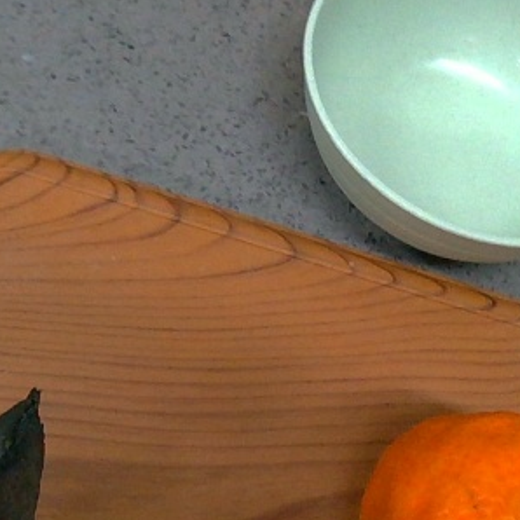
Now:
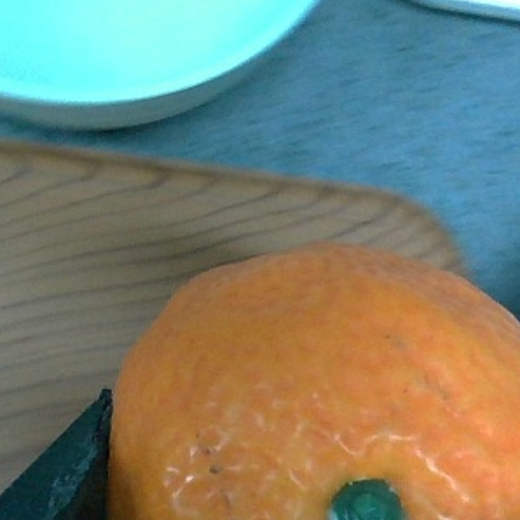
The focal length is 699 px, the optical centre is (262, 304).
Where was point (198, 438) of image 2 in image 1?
moved
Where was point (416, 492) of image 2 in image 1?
moved
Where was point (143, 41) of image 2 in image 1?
[476, 201]
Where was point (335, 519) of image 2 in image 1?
moved
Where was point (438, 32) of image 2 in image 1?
out of view
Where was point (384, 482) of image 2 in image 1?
moved
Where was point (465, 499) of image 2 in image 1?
moved
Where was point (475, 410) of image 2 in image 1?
moved
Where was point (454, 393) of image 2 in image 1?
moved
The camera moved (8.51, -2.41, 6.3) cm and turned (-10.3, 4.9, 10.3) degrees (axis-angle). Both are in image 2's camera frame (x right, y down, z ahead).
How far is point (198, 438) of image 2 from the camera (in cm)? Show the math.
Match in image 1: it moved, so can't triangulate
Estimated depth ≈ 7.9 cm
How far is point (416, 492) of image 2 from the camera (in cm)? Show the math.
Match in image 1: it moved, so can't triangulate
Estimated depth ≈ 7.6 cm
